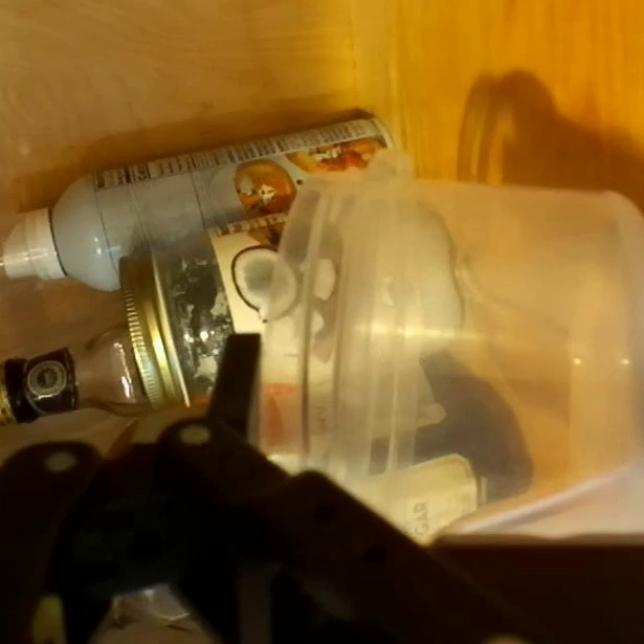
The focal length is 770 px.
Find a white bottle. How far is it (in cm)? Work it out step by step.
Location: (136, 205)
Edge pixels: (6, 276), (339, 122)
Size in the image = sqrt((339 - 6)^2 + (276 - 122)^2) = 367 px
Real size: about 17.4 cm
Distance from the camera = focal length * real size / size in the image = 770 * 17.4 / 367 = 36.5 cm
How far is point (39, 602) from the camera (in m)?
0.084
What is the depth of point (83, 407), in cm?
38.1
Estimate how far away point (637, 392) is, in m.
0.143
